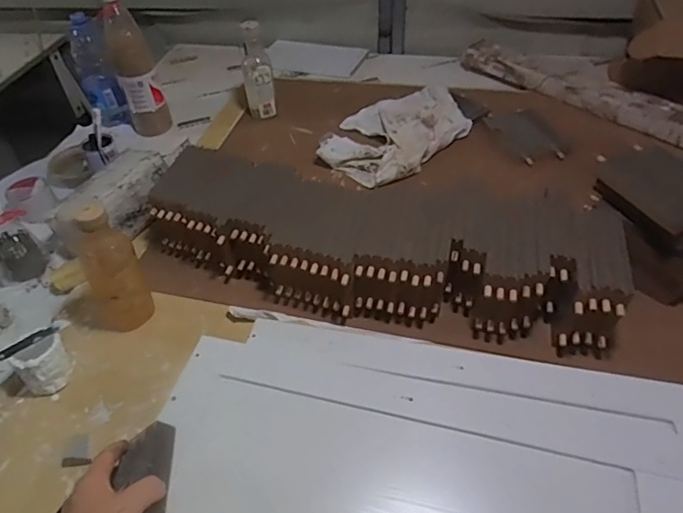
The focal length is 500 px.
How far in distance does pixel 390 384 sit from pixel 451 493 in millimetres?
130

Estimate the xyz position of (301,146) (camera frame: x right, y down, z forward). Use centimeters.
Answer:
(-9.0, -23.5, 108.9)

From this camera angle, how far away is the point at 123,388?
664mm

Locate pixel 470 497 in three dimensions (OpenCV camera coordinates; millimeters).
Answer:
(132, 251, 520)

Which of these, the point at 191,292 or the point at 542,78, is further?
the point at 542,78

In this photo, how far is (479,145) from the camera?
3.461 ft

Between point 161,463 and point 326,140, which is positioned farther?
point 326,140

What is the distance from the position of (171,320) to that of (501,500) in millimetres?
501

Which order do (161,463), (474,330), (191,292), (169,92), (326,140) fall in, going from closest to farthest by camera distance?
(161,463)
(474,330)
(191,292)
(326,140)
(169,92)

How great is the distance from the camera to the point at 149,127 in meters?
1.19

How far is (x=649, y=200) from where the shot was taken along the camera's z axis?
27.96 inches

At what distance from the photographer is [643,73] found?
1152 millimetres

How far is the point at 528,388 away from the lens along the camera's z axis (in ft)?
1.89

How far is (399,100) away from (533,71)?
0.31 meters

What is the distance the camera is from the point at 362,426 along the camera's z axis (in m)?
0.56

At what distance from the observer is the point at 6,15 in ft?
5.38

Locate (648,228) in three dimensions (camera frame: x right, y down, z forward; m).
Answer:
(0.413, -0.036, 0.717)

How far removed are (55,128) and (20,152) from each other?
17.6cm

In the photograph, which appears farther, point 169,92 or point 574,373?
point 169,92

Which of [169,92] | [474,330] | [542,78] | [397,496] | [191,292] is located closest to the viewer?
[397,496]

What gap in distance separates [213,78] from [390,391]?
1.14m

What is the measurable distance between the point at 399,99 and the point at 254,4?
67.2cm

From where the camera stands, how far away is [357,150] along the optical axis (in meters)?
1.02
